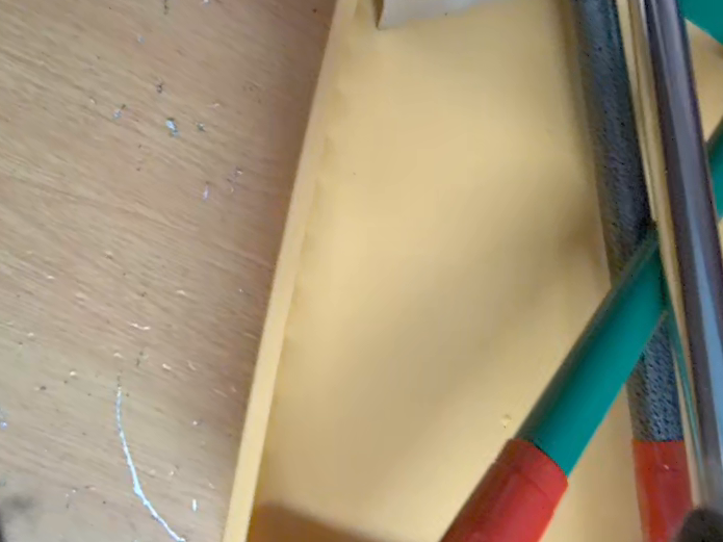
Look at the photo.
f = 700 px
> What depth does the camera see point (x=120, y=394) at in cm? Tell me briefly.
It's roughly 30.7 cm from the lens.
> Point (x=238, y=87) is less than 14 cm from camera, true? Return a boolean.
false
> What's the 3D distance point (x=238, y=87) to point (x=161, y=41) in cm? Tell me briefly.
Looks like 4.2 cm.
